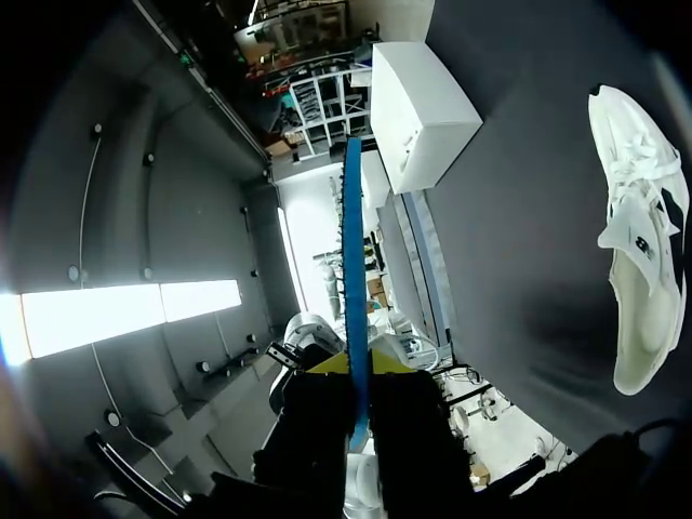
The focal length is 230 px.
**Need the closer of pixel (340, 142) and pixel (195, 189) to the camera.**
pixel (195, 189)

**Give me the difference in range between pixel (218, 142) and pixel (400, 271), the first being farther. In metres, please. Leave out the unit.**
1.16

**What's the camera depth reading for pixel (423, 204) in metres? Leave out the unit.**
0.86

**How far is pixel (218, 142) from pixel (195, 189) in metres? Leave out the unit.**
0.96

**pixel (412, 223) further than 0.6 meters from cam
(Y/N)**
Y

